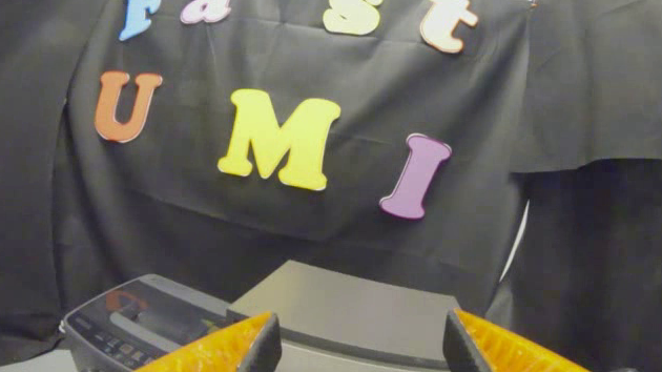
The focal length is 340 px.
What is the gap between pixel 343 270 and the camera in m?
1.066

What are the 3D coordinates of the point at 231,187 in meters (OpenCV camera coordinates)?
(-0.323, 0.006, 1.067)

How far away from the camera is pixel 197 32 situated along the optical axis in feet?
3.413

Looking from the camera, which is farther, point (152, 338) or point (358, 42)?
point (358, 42)

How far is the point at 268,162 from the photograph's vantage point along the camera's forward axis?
104.0 cm

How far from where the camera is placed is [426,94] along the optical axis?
38.40 inches

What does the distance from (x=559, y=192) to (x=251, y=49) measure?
1.051m

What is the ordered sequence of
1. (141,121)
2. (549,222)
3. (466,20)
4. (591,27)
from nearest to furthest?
(591,27) → (549,222) → (466,20) → (141,121)

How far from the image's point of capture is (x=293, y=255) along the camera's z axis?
1.074 m

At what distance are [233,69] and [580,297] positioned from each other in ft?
4.035

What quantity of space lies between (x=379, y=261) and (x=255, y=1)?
1098mm

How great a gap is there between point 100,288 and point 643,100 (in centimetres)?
188.9

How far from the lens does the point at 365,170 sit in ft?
3.336

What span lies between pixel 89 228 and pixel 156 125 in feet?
1.970

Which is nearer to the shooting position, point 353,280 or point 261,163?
point 353,280

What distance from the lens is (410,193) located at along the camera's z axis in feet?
3.314

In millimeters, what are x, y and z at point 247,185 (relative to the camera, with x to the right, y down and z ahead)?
(-267, -2, 1060)

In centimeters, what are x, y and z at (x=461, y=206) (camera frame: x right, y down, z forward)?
(39.8, 7.3, 98.0)

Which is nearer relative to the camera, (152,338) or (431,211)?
(152,338)

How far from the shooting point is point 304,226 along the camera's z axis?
1057 millimetres

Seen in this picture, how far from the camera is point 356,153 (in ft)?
3.324

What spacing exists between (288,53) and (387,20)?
1.111 ft

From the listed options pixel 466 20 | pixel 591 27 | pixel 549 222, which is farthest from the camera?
pixel 466 20
